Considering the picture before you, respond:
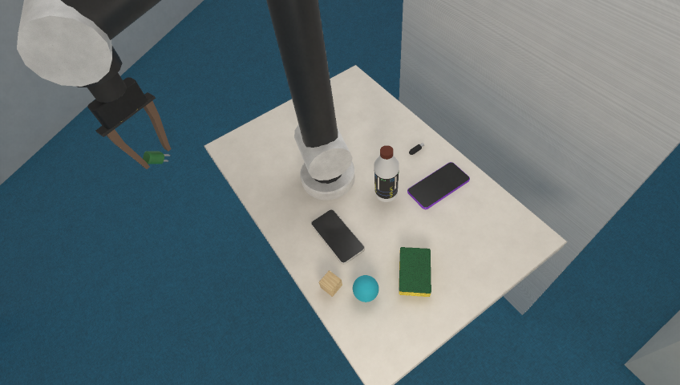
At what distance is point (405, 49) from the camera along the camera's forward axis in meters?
1.409

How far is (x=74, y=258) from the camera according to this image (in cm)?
205.8

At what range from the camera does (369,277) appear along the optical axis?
2.819 feet

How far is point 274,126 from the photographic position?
3.961 feet

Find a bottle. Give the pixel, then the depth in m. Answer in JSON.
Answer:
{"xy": [386, 175], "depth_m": 0.929}

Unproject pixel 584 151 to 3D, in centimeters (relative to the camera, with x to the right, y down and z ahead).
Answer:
(60.7, -10.0, 100.3)

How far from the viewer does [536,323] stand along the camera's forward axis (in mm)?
1684

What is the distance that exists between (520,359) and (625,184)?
0.949 m

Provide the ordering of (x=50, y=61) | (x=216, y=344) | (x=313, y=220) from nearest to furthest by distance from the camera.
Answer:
(x=50, y=61)
(x=313, y=220)
(x=216, y=344)

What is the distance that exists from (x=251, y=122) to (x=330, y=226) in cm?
45.2

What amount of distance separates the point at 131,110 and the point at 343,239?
521 mm

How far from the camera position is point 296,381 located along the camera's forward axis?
164.0 centimetres

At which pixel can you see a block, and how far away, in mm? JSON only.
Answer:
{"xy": [330, 283], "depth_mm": 876}

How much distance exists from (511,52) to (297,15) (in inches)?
25.15

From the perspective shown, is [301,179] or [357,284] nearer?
[357,284]

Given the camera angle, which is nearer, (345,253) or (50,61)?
(50,61)

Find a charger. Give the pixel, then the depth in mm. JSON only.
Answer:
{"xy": [154, 157], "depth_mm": 802}

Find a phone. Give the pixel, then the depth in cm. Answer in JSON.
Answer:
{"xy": [438, 185], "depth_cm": 102.7}

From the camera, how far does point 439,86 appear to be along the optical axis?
135.5 cm

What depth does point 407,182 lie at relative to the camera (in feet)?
3.447

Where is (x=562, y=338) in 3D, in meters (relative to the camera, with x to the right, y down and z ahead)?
(0.903, 0.594, 1.642)
